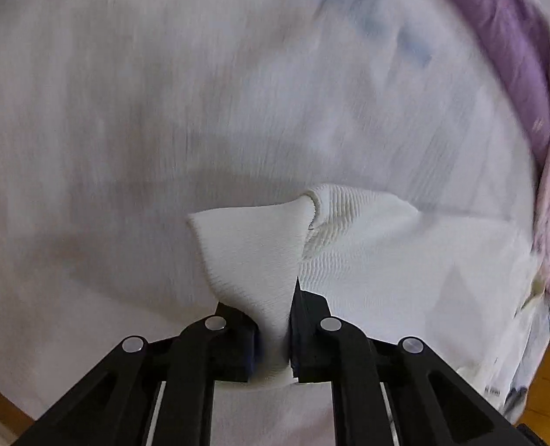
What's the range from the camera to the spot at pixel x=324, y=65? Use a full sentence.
In camera coordinates, the spot at pixel x=324, y=65 has a depth of 21.4 cm.
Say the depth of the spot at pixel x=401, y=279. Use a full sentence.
The photo places the spot at pixel x=401, y=279 at a depth of 22.2 cm.
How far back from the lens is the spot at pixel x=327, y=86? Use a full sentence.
The photo places the spot at pixel x=327, y=86 at a depth of 21.6 cm.
